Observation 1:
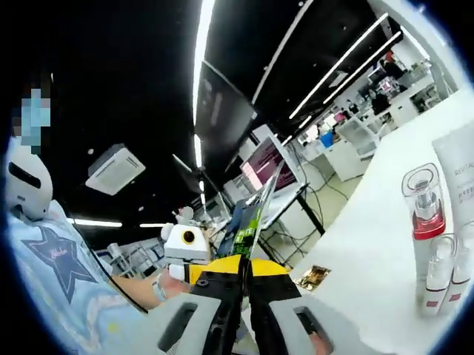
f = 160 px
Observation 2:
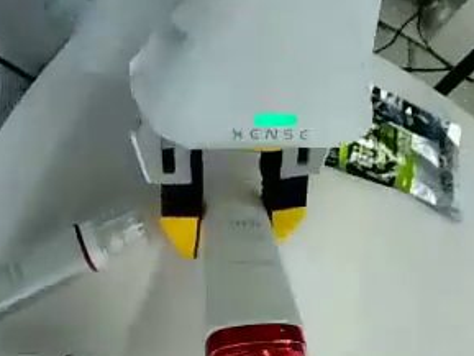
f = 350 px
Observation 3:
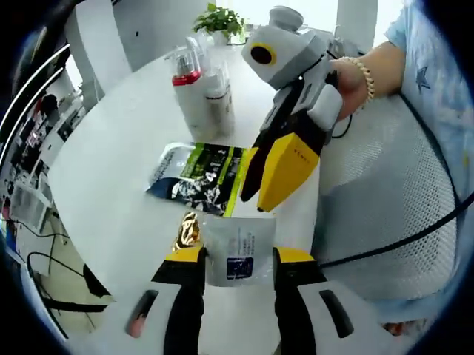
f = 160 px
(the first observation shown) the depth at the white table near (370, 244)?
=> The camera is 22.6 centimeters from the white table near (370, 244).
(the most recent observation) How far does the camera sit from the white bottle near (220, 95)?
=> Depth: 21.1 centimeters.
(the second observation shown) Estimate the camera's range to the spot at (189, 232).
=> Approximately 19.4 centimeters.
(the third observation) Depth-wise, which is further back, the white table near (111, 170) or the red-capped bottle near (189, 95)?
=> The white table, by depth.
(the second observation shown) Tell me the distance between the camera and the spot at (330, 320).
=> I'd estimate 21.7 centimeters.
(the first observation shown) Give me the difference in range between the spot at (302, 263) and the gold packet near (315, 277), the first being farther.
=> Roughly 8.4 centimeters farther from the camera.
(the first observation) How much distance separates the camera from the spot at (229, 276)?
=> The depth is 7.6 centimeters.
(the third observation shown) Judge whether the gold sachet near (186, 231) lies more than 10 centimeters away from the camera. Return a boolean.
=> True
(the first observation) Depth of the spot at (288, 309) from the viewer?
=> 4.7 centimeters.
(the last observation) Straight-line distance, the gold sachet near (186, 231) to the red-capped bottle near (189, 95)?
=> Around 19.1 centimeters.
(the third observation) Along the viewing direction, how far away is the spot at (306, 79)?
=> About 11.0 centimeters.
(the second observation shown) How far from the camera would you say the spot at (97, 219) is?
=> The spot at (97, 219) sits about 19.9 centimeters away.
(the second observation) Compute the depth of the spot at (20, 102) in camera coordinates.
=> Its depth is about 25.5 centimeters.
